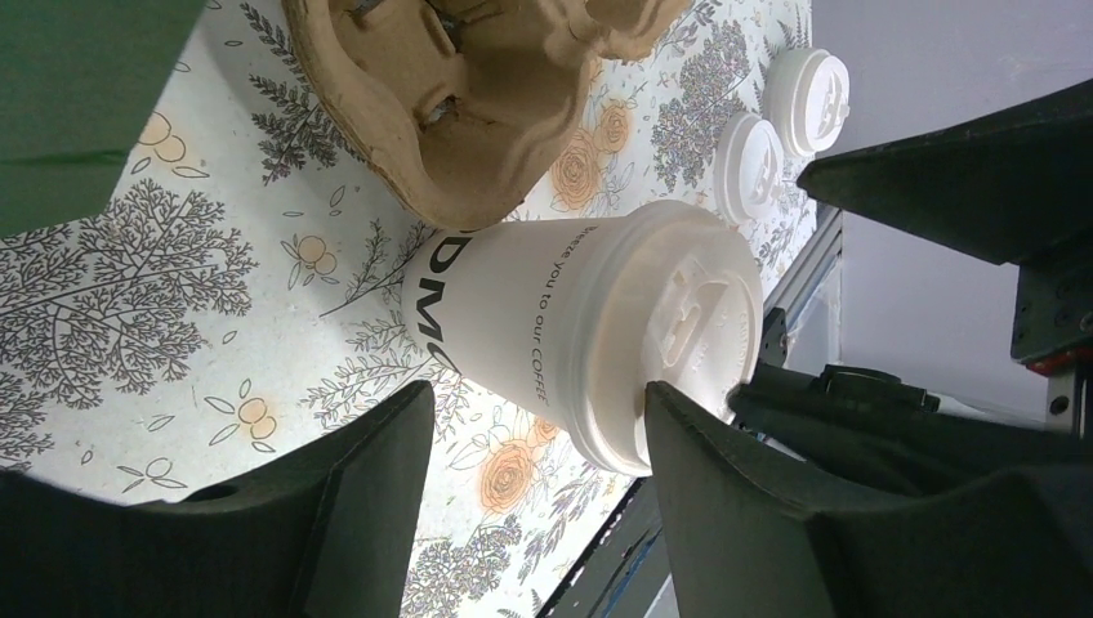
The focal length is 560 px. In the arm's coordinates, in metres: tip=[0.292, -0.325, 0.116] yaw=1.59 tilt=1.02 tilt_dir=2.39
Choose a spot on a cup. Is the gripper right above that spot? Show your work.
Cup: at (571, 309)
Going straight down, the gripper lands at: (344, 325)
Offset right in the image ≈ 0.012 m
Offset up in the image ≈ 0.019 m
Image right, in the arm's axes = (cos(yaw), sin(yaw)) = (cos(1.59), sin(1.59)) = (-0.019, 1.000)
Image up, in the arm's axes = (-sin(yaw), cos(yaw)) = (-1.000, -0.019)
Move = offset right × image right + offset up × image up = 0.012 × (-0.019, 1.000) + 0.019 × (-1.000, -0.019) = (-0.019, 0.012) m
Target = tip + move = (0.292, -0.325) + (-0.019, 0.012) = (0.273, -0.313) m
Distance to move = √((-0.019)² + 0.012²) = 0.022 m
Lined up (within 0.02 m)? 0.022 ≥ 0.02, so no
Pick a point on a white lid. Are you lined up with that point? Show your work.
White lid: at (749, 160)
Going straight down, the gripper lands at: (344, 325)
Offset right in the image ≈ 0.336 m
Offset up in the image ≈ 0.077 m
Image right, in the arm's axes = (cos(yaw), sin(yaw)) = (cos(1.59), sin(1.59)) = (-0.019, 1.000)
Image up, in the arm's axes = (-sin(yaw), cos(yaw)) = (-1.000, -0.019)
Move = offset right × image right + offset up × image up = 0.336 × (-0.019, 1.000) + 0.077 × (-1.000, -0.019) = (-0.083, 0.335) m
Target = tip + move = (0.292, -0.325) + (-0.083, 0.335) = (0.209, 0.010) m
Distance to move = √((-0.083)² + 0.335²) = 0.345 m
Lined up (within 0.02 m)? 0.345 ≥ 0.02, so no
